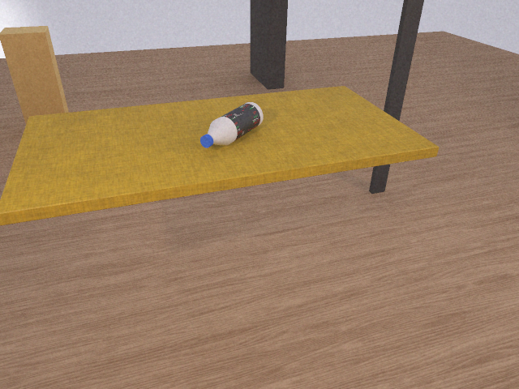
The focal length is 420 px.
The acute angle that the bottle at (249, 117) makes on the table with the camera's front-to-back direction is 31°.
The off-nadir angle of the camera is 57°.
